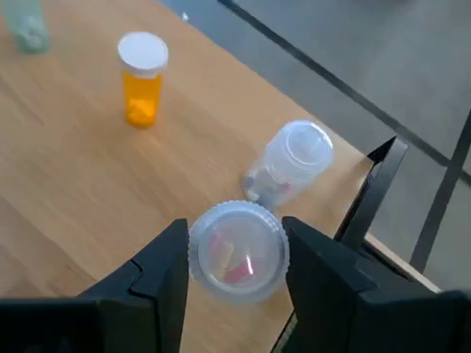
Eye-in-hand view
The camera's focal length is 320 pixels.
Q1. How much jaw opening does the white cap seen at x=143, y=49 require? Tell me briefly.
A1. Roughly 2.5 cm.

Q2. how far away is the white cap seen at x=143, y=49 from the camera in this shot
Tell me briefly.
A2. 16.5 cm or so.

